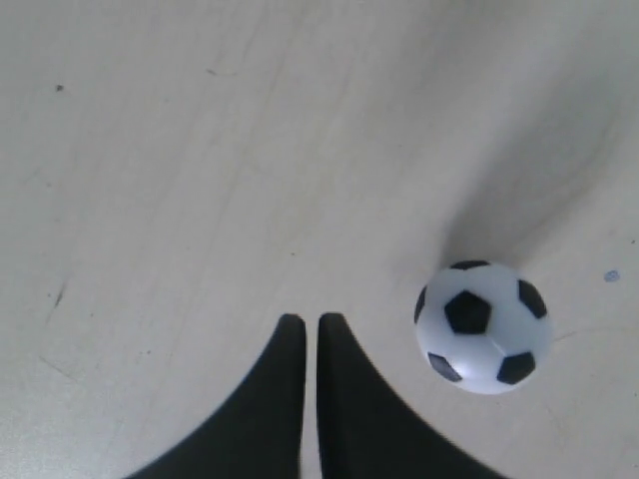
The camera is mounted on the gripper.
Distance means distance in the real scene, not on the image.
Can you estimate how far the spot at pixel column 473, row 323 is from the spot at pixel column 573, row 24? No need to be exact. Tell me briefly. Roughly 8cm.
The spot at pixel column 351, row 365 further away than the spot at pixel column 147, row 173? True or false? False
Need depth of the spot at pixel column 573, row 24 from the camera. No need to be exact. Tell me briefly. Depth: 13cm.
Can you tell me whether the spot at pixel column 46, row 303 or the spot at pixel column 590, row 394 is closer to the camera? Answer in a sentence. The spot at pixel column 46, row 303 is in front.
